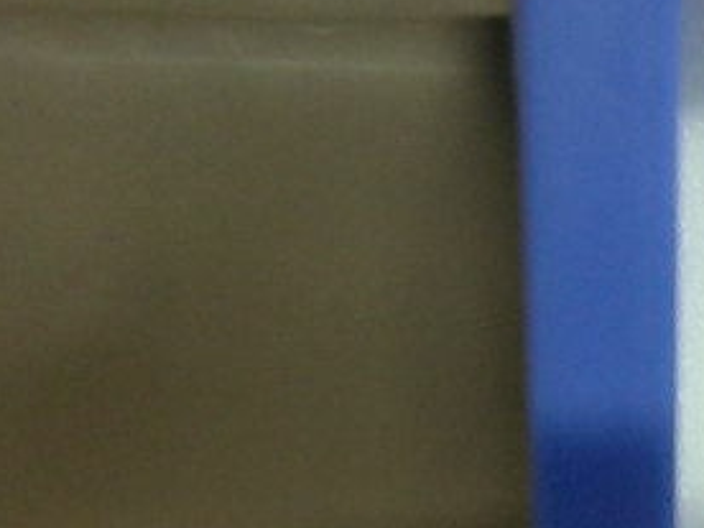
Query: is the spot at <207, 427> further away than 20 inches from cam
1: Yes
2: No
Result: 2
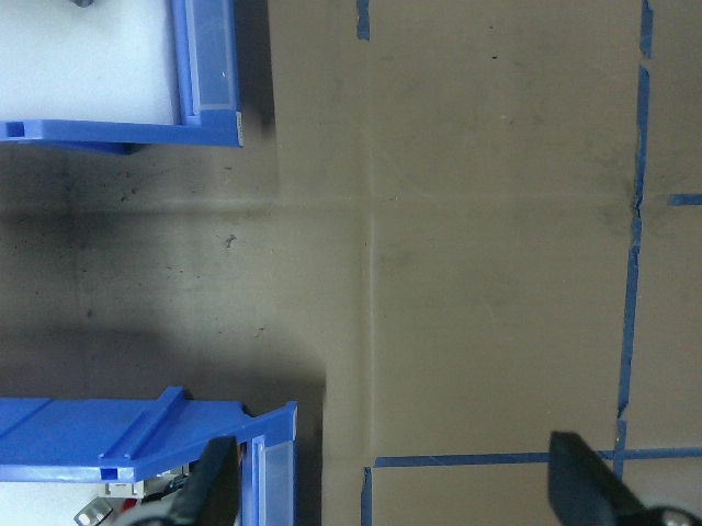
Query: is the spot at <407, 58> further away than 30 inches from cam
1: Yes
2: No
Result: 2
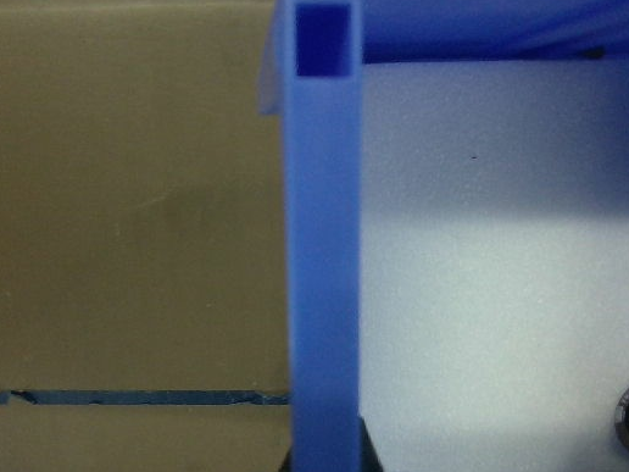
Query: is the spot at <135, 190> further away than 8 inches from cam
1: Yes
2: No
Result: 1
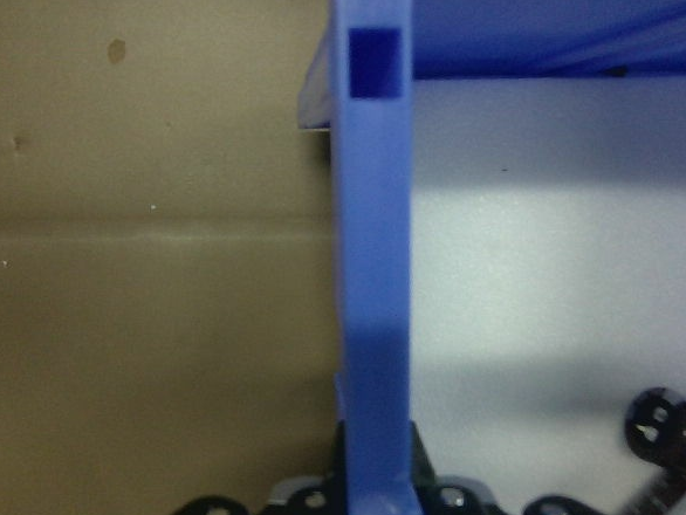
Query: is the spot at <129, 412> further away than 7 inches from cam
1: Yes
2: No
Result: 1
